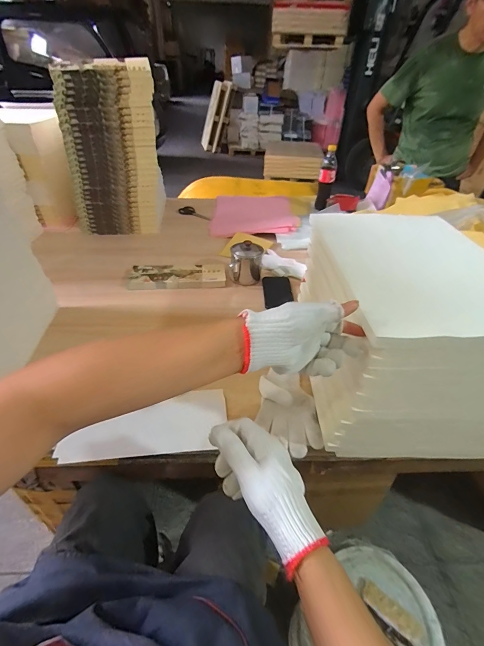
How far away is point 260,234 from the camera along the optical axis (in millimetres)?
1103

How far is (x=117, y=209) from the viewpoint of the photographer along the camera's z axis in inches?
42.33

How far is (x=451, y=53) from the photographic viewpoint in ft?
4.349

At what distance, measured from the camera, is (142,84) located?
2.977 feet

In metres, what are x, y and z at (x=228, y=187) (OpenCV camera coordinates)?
(-0.084, -0.864, 2.033)

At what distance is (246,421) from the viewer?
0.371 meters

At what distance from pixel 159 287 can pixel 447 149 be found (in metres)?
1.532

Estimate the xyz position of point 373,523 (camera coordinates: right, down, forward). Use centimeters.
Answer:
(48.3, 73.6, 116.7)

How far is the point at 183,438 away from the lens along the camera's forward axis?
0.516m

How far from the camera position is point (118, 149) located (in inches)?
38.56

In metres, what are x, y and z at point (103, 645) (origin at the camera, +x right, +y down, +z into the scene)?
(-0.130, 0.303, 0.299)

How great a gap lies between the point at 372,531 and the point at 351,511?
0.213 meters

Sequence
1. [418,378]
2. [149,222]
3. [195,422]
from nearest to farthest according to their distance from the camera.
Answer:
[418,378] → [195,422] → [149,222]

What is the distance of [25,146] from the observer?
3.286ft

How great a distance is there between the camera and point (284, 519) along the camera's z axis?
289mm

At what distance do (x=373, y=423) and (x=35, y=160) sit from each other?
1.239 metres

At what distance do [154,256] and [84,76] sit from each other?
51.0 centimetres

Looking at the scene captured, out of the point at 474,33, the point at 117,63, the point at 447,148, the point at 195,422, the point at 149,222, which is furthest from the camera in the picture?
the point at 447,148

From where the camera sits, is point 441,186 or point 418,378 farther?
point 441,186

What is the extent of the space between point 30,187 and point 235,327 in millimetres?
1136

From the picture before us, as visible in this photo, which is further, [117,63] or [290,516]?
[117,63]

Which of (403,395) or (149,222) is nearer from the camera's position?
(403,395)

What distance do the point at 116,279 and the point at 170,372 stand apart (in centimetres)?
69.3
